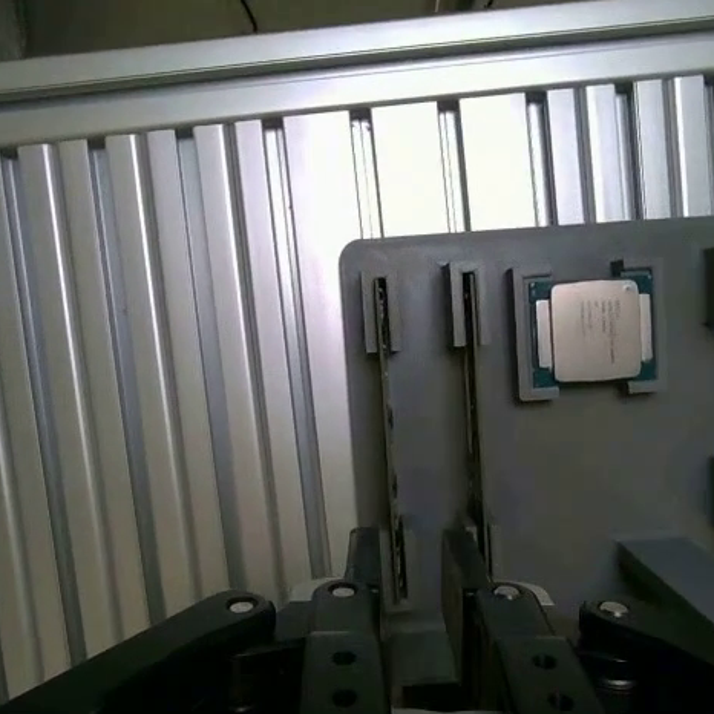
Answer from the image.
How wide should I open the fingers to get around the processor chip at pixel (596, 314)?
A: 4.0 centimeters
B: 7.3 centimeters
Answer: A: 4.0 centimeters
